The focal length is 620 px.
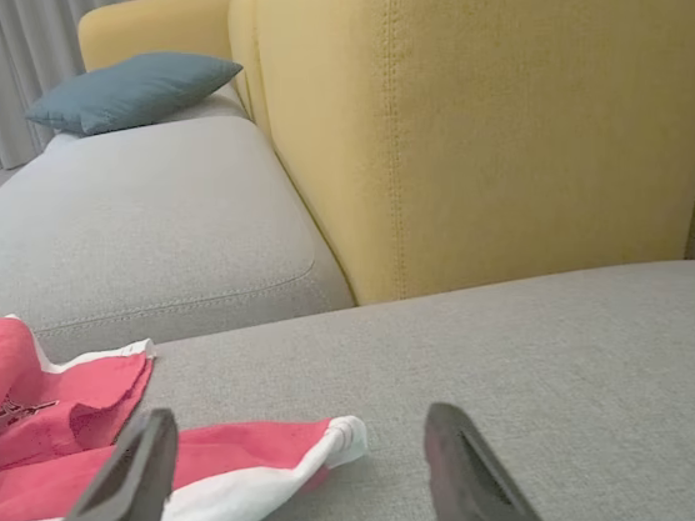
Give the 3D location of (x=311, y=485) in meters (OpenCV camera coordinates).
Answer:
(-0.015, 0.096, 0.254)

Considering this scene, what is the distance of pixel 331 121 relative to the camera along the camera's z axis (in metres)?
0.667

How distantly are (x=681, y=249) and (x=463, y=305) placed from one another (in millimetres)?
296

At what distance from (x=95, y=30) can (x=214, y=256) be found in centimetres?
234.4

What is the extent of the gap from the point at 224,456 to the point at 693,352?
254mm

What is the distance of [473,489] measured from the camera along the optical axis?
0.086 m

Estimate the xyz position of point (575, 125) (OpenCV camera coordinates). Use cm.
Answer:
(18.2, -10.5, 54.1)

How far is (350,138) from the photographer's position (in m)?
0.595

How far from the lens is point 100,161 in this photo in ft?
3.744

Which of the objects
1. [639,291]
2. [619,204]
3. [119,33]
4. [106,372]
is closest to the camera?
[106,372]

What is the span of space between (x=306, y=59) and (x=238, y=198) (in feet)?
0.621

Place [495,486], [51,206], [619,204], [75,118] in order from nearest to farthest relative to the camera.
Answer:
[495,486] < [619,204] < [51,206] < [75,118]

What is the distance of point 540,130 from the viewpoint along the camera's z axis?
0.536 m

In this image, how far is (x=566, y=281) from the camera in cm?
47.4

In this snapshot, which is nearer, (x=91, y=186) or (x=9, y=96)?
(x=91, y=186)

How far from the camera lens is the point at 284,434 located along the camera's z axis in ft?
0.843

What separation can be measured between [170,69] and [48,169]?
0.636 m

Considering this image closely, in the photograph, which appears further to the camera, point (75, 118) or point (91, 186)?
point (75, 118)

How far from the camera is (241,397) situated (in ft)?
1.083

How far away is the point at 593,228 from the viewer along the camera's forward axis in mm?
578

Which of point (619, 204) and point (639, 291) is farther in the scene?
point (619, 204)

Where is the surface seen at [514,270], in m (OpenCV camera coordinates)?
(0.149, 0.011, 0.575)

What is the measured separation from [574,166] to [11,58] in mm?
3500
